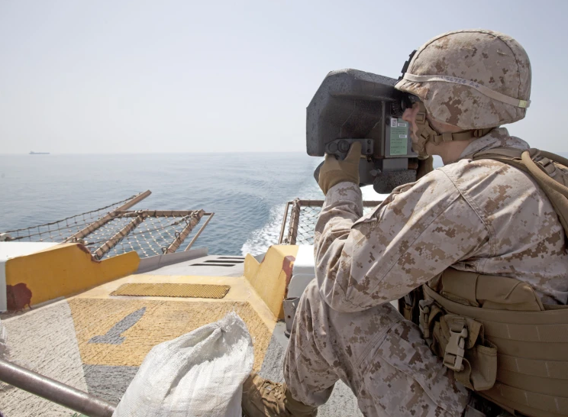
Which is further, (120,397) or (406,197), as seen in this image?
(120,397)

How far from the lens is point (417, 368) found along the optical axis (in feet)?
3.55

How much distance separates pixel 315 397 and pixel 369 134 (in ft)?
3.83

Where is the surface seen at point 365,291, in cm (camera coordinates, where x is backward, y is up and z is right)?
(-106, -23, 23)

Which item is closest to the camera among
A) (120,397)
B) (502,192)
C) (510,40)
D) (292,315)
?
(502,192)

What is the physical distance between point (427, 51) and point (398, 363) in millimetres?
979

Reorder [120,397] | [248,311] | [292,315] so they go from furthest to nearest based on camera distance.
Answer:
[248,311] > [292,315] > [120,397]

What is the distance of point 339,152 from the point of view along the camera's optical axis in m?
1.62

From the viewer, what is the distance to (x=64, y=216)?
15330 millimetres

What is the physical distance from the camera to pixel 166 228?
12.7m

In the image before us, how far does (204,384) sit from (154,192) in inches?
880

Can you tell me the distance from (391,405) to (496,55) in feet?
3.49

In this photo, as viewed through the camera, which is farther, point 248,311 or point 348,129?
point 248,311

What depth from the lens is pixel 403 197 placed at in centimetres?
101

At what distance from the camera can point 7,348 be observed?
1988 mm

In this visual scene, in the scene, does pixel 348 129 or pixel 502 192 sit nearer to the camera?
pixel 502 192

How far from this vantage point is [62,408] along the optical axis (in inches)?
64.3

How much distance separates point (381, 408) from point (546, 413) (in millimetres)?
405

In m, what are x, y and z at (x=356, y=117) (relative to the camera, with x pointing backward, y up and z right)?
(-1.68, 0.41, 0.32)

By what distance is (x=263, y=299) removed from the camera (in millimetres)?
2805

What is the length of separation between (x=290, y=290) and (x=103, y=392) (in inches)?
44.1

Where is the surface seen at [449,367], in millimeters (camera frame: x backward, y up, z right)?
(-1029, -435, 452)

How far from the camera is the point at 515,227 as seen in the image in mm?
919
